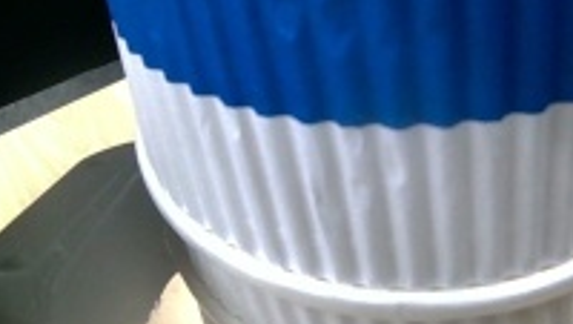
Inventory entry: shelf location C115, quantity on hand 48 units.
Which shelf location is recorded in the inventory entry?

The recorded shelf location is C115.

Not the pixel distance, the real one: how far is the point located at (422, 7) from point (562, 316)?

3.9 cm.

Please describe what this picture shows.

The picture shows a close view of a ridged blue and white object resembling a paper cup, with a pale rim near the bottom and dark and light areas behind it.

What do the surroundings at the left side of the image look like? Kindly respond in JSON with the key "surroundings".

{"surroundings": "dark grey and black areas with a pale, cream-coloured strip between them"}

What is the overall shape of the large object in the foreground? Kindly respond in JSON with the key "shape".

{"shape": "rounded, roughly cylindrical"}

